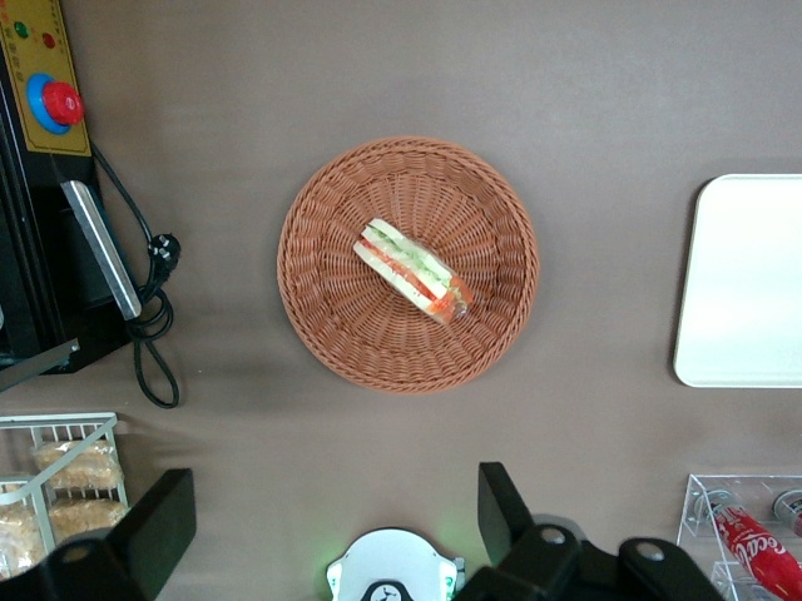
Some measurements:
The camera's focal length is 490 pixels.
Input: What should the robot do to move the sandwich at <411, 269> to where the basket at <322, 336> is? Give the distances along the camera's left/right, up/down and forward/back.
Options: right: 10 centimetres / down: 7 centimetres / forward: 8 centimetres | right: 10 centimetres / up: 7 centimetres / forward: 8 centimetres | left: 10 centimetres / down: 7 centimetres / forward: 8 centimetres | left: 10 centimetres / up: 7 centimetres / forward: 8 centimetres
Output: left: 10 centimetres / down: 7 centimetres / forward: 8 centimetres
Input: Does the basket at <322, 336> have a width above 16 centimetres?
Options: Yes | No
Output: Yes
